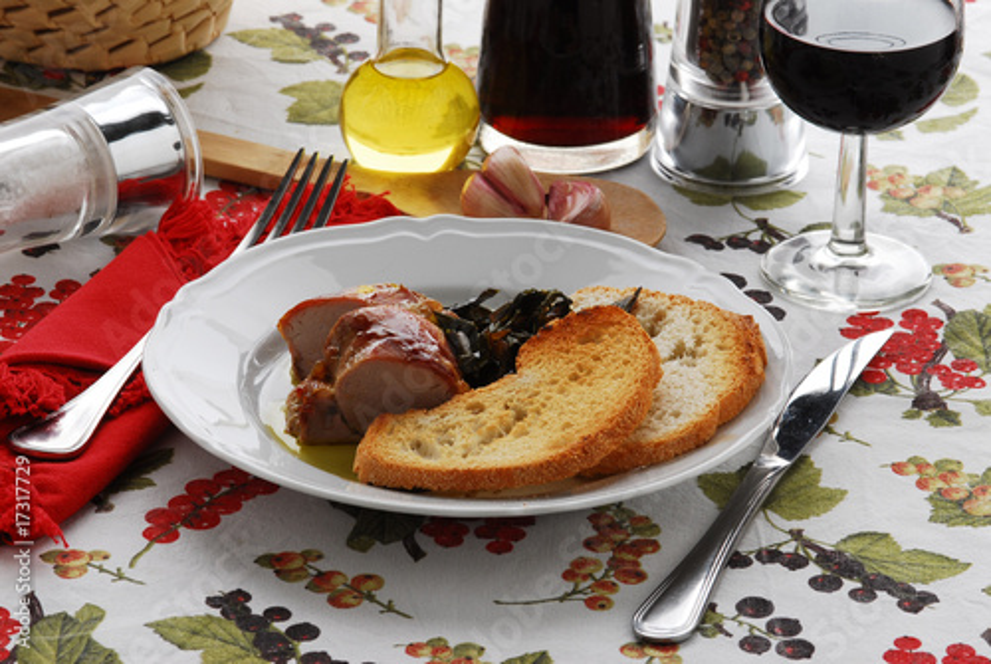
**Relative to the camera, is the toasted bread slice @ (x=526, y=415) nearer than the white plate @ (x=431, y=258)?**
Yep

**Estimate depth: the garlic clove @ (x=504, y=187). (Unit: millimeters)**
891

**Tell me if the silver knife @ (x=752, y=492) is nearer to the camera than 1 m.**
Yep

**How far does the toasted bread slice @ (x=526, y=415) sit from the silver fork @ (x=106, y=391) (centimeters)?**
16.1

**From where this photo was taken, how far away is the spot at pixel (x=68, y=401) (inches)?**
29.4

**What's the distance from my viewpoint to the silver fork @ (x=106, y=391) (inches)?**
29.2

